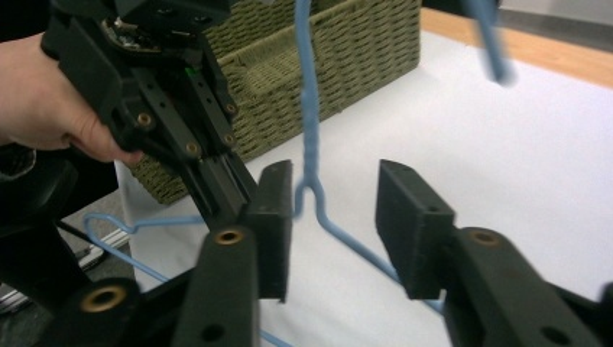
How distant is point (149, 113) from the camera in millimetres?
154

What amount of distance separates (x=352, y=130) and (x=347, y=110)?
39mm

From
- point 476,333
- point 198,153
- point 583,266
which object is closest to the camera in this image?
point 476,333

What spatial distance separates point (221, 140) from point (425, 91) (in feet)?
0.99

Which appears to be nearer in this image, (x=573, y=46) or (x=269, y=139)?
(x=269, y=139)

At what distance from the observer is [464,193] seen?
0.28 metres

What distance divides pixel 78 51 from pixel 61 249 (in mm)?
365

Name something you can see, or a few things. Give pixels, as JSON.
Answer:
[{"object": "hanger", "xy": [310, 129]}]

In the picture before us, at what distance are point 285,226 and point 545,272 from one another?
236mm

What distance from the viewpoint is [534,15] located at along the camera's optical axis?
1.738 feet

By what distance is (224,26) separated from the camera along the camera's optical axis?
52.6cm

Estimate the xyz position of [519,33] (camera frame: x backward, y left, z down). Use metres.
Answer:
(-0.454, -0.312, -0.203)

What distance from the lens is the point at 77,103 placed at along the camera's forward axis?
168 mm

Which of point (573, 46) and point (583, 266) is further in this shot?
point (573, 46)

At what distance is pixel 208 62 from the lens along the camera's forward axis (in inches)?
7.47

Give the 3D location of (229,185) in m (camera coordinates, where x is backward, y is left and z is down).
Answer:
(-0.163, 0.040, 0.007)

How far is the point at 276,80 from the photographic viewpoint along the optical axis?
13.38 inches

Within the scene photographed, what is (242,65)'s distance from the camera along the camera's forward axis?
314 millimetres
